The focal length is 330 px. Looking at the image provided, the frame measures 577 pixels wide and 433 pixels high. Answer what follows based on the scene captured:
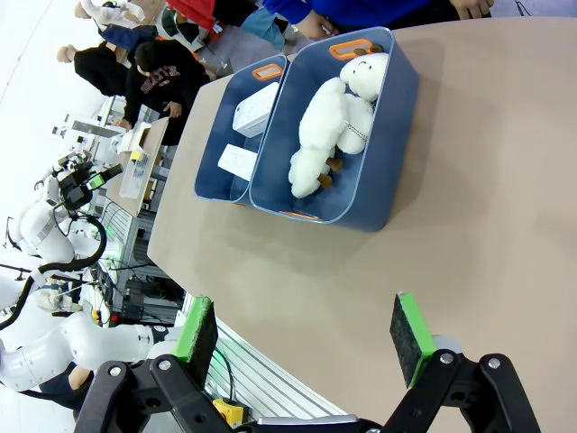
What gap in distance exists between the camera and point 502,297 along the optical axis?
290mm

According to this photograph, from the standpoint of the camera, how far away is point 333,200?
1.600 feet

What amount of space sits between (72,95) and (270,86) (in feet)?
12.96

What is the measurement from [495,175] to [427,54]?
22.4 centimetres

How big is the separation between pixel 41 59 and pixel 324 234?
14.371ft

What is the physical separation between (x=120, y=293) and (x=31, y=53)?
3.49m

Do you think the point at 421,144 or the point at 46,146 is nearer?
the point at 421,144

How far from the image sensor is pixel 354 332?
1.358ft

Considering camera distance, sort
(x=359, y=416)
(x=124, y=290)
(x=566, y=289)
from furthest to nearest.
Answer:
(x=124, y=290) > (x=359, y=416) > (x=566, y=289)

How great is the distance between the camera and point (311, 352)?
1.497 feet

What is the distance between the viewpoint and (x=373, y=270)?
16.42 inches

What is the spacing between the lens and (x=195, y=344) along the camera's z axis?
0.10 meters

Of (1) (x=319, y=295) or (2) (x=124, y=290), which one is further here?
(2) (x=124, y=290)

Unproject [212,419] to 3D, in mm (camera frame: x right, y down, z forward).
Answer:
(-20, 51, 73)

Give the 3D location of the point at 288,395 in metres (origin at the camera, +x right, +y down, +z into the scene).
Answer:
(-0.001, 0.381, 0.654)

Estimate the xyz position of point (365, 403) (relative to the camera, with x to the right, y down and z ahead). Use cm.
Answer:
(9.9, 23.4, 37.2)

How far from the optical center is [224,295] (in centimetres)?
64.4

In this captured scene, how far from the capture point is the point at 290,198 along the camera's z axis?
1.768 feet

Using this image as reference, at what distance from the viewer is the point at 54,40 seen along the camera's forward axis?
9.373ft

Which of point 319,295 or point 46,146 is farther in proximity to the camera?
point 46,146

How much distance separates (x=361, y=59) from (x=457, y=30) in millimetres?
161

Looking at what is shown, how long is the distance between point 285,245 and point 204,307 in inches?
16.82

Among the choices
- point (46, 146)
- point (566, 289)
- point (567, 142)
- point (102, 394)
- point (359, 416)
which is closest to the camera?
point (102, 394)
